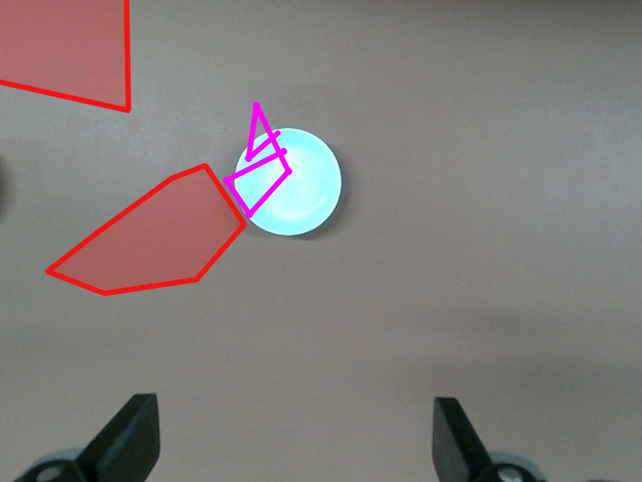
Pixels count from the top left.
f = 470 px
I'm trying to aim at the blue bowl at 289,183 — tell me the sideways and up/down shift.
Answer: 0.036 m to the left and 0.078 m up.
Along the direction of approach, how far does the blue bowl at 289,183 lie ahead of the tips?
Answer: I'd say 0.409 m.
